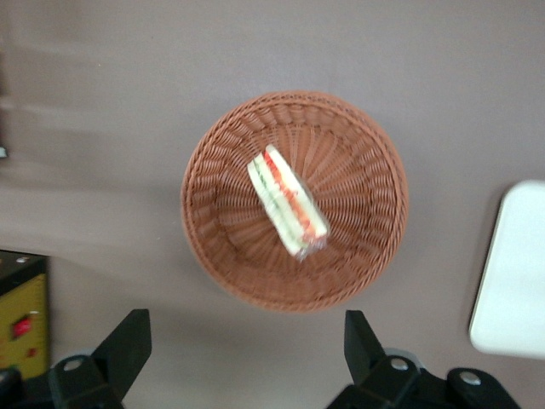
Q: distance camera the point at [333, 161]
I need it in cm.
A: 45.3
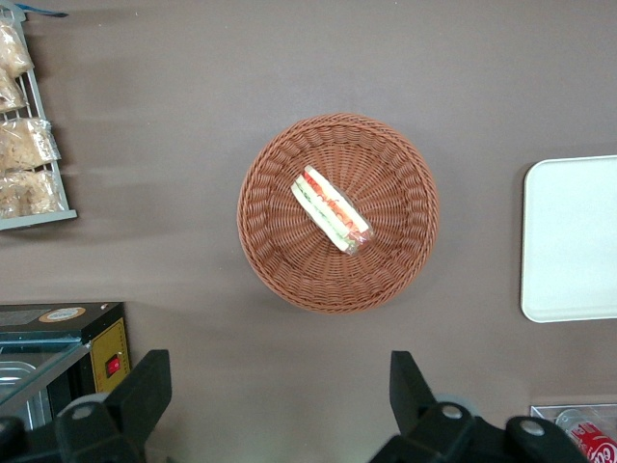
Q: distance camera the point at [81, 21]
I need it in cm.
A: 55.9
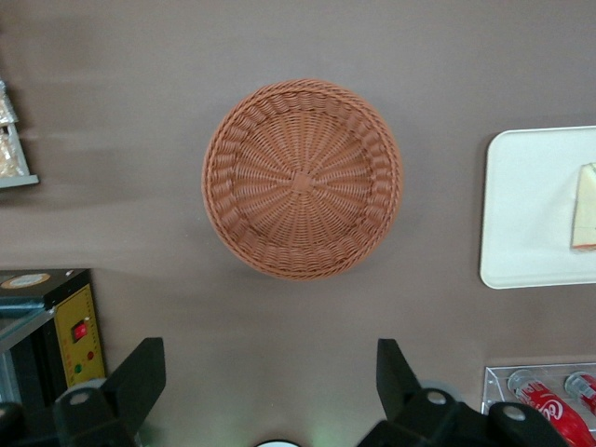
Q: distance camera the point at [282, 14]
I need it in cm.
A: 52.6
